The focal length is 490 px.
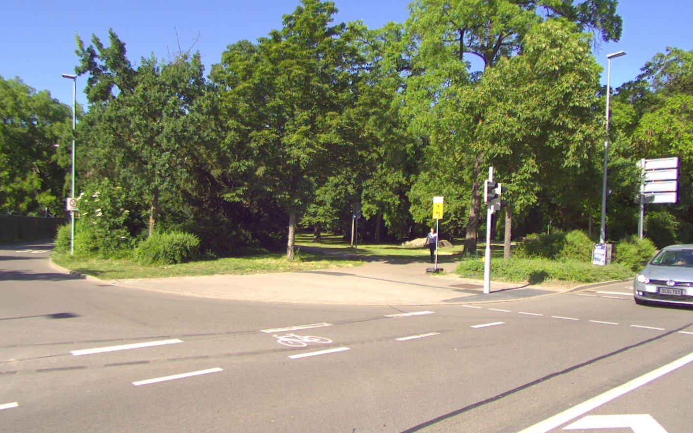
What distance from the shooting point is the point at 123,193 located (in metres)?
22.3

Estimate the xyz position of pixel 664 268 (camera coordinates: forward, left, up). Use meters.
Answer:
(12.39, -7.52, -1.22)

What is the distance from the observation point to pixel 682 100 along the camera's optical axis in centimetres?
2957

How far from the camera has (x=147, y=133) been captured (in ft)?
65.2

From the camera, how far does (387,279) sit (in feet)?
53.4

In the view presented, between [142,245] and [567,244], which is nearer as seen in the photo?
[142,245]

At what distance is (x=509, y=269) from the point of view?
18.1 m

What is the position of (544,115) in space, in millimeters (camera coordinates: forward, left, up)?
(18162, -6945, 3413)

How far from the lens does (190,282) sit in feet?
46.2

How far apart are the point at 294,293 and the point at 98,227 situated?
14.1 metres

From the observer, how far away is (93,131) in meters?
18.8

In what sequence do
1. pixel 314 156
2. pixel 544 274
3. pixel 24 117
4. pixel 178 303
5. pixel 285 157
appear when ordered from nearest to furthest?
1. pixel 178 303
2. pixel 544 274
3. pixel 314 156
4. pixel 285 157
5. pixel 24 117

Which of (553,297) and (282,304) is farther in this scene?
(553,297)

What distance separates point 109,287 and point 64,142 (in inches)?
363

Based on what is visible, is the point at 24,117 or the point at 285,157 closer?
the point at 285,157

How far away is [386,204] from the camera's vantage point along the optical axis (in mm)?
51466

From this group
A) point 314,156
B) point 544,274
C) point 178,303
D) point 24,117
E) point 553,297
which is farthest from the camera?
point 24,117

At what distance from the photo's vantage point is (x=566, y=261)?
18.0 m

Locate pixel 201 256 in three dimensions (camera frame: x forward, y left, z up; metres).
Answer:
(21.14, 6.48, -1.72)

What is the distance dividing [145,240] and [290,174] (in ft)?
25.5

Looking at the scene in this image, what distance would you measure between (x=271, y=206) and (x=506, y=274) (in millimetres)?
15100

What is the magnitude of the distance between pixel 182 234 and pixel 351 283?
9.66 meters

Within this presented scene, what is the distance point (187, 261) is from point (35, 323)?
12.6 metres
